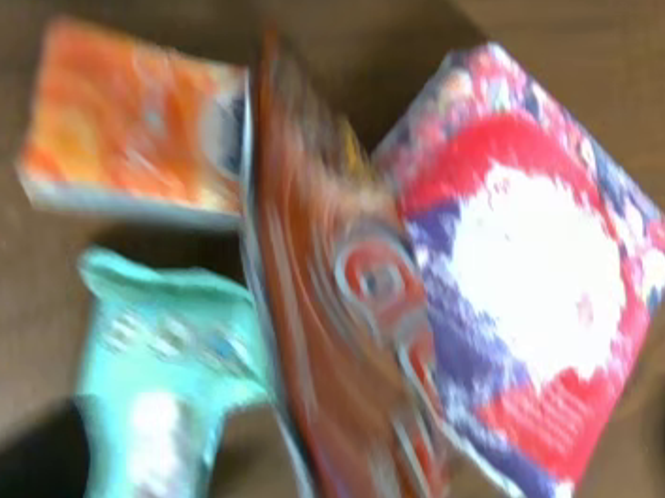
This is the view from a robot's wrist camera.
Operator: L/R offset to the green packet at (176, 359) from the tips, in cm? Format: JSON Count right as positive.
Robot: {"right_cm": -5.5}
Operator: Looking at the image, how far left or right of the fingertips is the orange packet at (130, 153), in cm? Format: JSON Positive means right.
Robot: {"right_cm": -7.1}
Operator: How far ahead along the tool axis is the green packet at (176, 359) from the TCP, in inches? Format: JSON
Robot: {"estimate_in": 2.9}
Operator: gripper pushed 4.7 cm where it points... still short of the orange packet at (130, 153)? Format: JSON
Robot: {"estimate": true}
